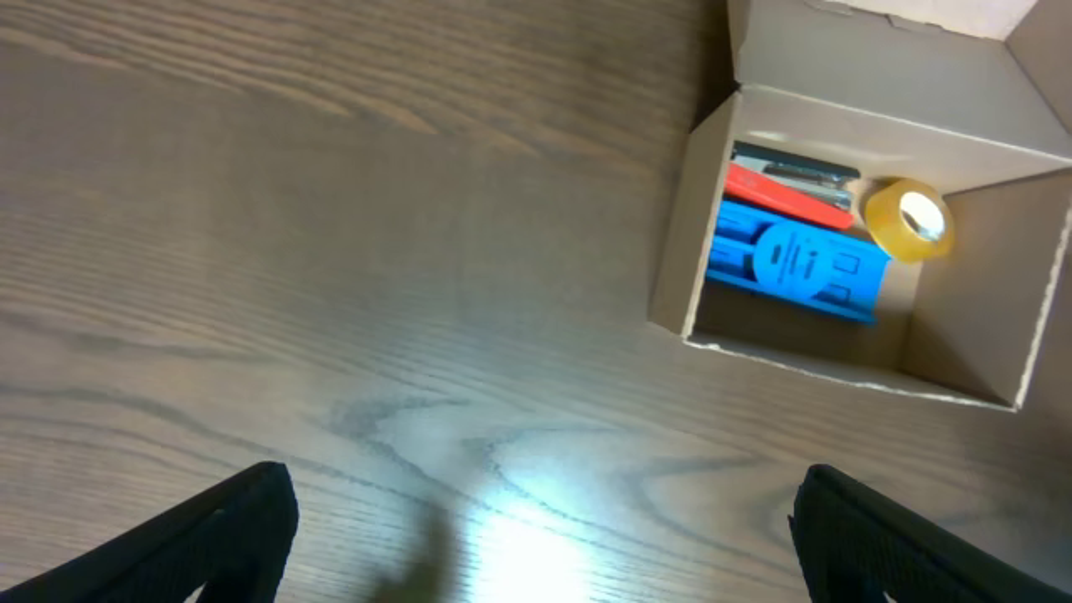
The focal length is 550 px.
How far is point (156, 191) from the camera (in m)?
0.38
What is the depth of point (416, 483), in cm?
39.7
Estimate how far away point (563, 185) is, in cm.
38.4
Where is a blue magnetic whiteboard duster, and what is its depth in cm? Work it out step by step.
Pixel: (783, 258)
Edges: (786, 299), (808, 225)
Span in the image = √((808 - 786)² + (299 - 225)²) = 77 px
Physical span ≈ 5.1 cm
Depth = focal length × physical span / span in the image = 550 × 5.1 / 77 = 36.4 cm
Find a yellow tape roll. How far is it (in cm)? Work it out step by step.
Pixel: (907, 211)
Edges: (890, 187), (929, 257)
Span in the image = √((929 - 890)² + (257 - 187)²) = 80 px
Physical span ≈ 5.4 cm
Depth = focal length × physical span / span in the image = 550 × 5.4 / 80 = 37.1 cm
